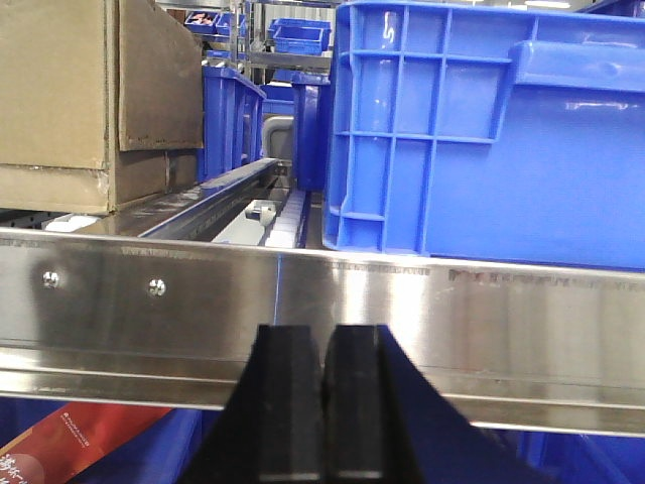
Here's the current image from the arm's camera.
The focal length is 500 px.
please estimate depth for the point at x=216, y=255
Measure in mm.
Answer: Approximately 268 mm.
Let me know the depth of the point at x=159, y=36. Measure in mm.
Answer: Approximately 509 mm.
Estimate depth: the point at x=640, y=359. Measure in mm.
Answer: Approximately 284 mm.
Report the depth value at the point at x=381, y=176. Measure in mm.
Answer: Approximately 324 mm.
Give an estimate of the distance between the point at x=216, y=255 and the point at x=534, y=381. Measure in mm.
Answer: Approximately 192 mm.
depth from camera for the point at x=288, y=271
Measure in mm.
Answer: Approximately 271 mm.
